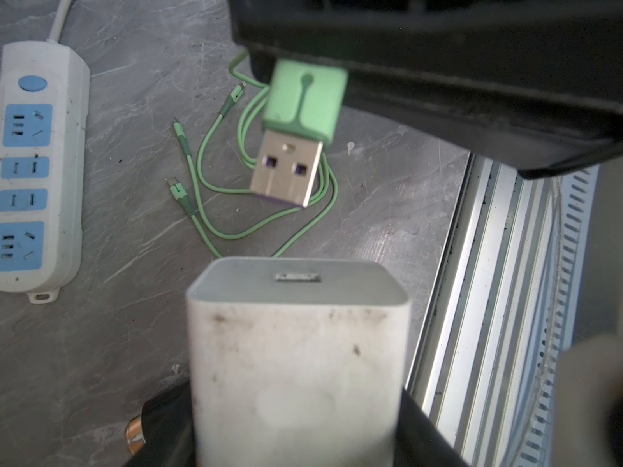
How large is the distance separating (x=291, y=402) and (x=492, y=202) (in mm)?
306

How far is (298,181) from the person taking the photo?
5.1 centimetres

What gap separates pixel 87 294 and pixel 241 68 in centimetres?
24.1

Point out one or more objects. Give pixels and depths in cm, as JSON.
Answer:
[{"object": "charger", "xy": [294, 356], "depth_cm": 5.9}]

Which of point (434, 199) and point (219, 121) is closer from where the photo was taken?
point (219, 121)

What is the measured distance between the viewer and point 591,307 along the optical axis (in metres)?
0.29

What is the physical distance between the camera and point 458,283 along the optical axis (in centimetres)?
27.0

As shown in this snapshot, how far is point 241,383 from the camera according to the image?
0.06m

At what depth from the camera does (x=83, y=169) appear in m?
0.22

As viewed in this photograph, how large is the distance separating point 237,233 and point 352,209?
0.369 ft

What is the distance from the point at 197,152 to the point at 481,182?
11.50 inches

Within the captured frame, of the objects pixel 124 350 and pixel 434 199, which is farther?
pixel 434 199

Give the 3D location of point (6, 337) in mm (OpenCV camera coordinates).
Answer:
(-245, 79, 196)

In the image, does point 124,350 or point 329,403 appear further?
point 124,350

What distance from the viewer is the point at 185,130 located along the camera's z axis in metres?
0.24

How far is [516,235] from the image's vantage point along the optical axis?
28.6cm

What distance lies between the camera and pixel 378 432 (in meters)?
0.07

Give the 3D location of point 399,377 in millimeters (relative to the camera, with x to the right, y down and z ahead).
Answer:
(21, 32, 64)
